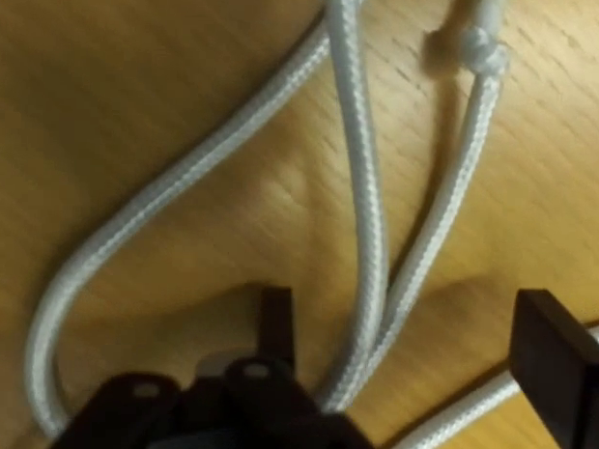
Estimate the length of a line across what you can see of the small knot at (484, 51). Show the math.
Real size ≈ 1.0 cm
Endpoints: (461, 50), (508, 52)
Apparent size = √((508 - 461)² + (52 - 50)²) = 47 px
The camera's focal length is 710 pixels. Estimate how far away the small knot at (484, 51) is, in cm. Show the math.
Depth = focal length × real size / apparent size = 710 × 1.0 / 47 = 15.1 cm
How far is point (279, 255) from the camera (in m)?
0.17
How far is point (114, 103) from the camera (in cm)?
15.9
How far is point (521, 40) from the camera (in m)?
0.17
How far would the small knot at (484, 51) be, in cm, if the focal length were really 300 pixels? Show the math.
Depth = focal length × real size / apparent size = 300 × 1.0 / 47 = 6.4 cm
